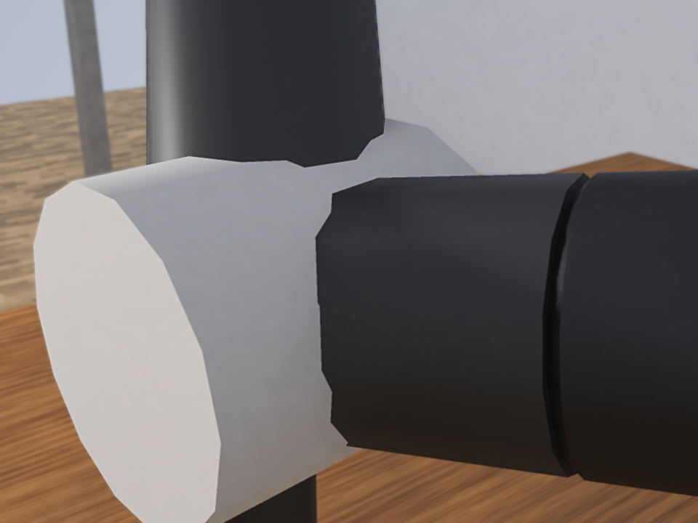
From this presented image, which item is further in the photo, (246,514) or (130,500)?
(246,514)

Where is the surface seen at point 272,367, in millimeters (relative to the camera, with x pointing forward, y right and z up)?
(154, -14, -19)

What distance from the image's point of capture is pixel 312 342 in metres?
0.159

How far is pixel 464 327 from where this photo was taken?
0.481 feet

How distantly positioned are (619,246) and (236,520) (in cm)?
28.0

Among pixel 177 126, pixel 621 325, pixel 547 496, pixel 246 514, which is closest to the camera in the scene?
pixel 621 325

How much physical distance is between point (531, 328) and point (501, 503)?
1.366 ft

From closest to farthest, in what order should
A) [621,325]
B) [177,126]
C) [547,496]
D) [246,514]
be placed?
[621,325]
[177,126]
[246,514]
[547,496]

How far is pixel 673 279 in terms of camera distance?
5.18 inches

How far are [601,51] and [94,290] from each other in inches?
112.49

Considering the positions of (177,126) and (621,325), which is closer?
(621,325)

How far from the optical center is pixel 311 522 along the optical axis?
15.69 inches

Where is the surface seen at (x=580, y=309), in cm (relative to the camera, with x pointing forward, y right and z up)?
(13.7, 3.7, -0.8)

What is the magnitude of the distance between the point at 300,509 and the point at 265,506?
0.067 feet

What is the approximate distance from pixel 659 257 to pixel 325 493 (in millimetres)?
434

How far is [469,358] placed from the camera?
14.7 centimetres

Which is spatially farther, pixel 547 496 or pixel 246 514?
pixel 547 496

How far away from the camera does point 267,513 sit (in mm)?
376

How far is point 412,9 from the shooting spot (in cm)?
384.6

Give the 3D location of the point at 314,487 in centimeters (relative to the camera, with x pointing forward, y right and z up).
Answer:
(40.1, -1.6, -10.4)

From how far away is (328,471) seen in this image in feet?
1.832

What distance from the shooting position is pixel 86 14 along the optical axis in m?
3.141
